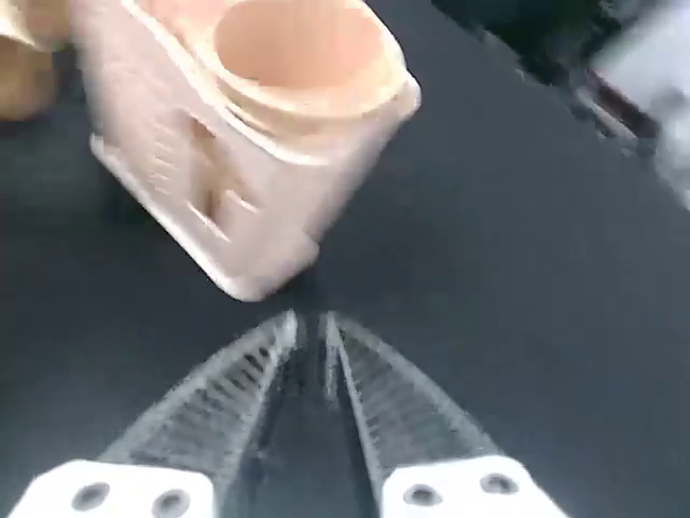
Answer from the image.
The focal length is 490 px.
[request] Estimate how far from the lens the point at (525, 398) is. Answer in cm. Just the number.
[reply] 34
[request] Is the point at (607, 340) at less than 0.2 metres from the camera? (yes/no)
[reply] No
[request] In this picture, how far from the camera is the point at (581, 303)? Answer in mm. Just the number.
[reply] 385
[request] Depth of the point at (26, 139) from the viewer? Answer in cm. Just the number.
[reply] 30
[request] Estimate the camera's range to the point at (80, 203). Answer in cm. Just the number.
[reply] 29
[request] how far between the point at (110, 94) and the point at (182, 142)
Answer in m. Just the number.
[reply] 0.05
